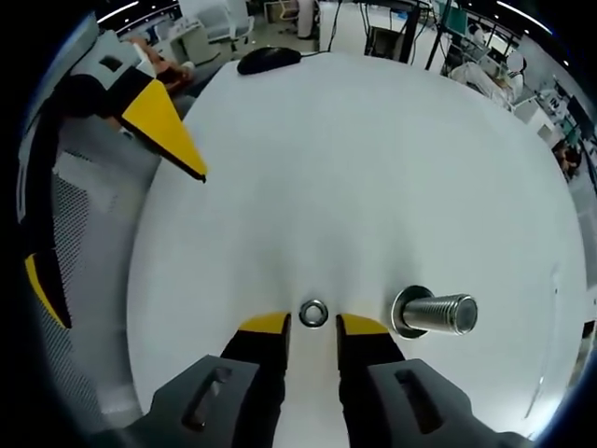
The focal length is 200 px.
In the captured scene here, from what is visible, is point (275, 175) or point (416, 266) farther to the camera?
point (275, 175)

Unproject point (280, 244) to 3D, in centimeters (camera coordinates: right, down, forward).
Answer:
(-1.8, 1.1, 14.0)

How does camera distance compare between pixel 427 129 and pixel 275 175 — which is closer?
pixel 275 175

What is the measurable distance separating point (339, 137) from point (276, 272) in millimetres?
135

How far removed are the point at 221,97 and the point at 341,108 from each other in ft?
0.552

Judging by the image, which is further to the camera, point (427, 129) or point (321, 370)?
point (427, 129)

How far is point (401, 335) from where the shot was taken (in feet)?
0.327

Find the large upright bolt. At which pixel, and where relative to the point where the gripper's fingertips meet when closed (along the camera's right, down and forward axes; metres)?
(438,314), offset (0.057, -0.022, -0.056)

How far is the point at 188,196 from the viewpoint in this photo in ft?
0.516

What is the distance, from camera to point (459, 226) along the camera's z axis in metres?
0.140

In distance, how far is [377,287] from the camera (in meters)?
0.126

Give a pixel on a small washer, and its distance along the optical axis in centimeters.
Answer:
(313, 314), 12.2 centimeters

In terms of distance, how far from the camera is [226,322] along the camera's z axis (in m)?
0.120

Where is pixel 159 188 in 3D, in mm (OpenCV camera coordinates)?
(-153, -42, 164)

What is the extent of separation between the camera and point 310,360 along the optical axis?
0.361 ft

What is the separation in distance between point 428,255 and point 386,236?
1.54 inches

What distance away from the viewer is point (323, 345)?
0.373 feet

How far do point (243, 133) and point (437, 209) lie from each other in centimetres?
20.0

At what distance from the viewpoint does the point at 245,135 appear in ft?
0.593
